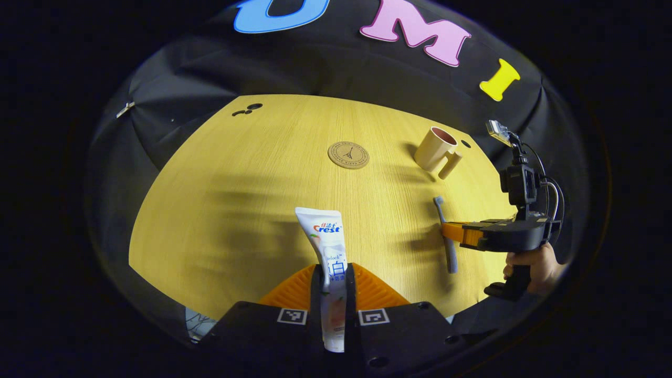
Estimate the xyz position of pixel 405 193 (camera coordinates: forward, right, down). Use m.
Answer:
(0.317, 0.137, -0.001)

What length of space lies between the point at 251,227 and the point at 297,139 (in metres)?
0.246

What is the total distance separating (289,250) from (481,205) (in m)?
0.465

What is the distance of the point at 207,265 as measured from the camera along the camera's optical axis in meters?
0.169

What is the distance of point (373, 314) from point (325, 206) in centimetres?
21.3

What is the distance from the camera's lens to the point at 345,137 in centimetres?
40.0

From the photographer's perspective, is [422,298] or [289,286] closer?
[289,286]

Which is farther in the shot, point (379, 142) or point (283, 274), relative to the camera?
point (379, 142)

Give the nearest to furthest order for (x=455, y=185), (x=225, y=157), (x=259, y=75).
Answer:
(x=225, y=157) → (x=455, y=185) → (x=259, y=75)

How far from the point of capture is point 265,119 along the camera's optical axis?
404mm

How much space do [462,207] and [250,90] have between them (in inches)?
32.16

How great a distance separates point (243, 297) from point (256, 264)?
6.1 centimetres

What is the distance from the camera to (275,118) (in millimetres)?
414

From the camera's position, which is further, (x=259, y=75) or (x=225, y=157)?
(x=259, y=75)

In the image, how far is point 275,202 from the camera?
0.257 meters

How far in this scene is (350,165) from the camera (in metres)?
0.336

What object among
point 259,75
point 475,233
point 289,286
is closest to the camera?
point 289,286

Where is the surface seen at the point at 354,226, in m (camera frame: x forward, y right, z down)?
(0.256, 0.028, 0.057)

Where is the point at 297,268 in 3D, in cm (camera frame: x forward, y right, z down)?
(20.0, -5.1, 11.3)

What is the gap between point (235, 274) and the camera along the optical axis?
0.175m

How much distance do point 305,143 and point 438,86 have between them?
54.7cm

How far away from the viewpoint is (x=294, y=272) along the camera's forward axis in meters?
0.196

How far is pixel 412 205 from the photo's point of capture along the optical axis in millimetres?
301
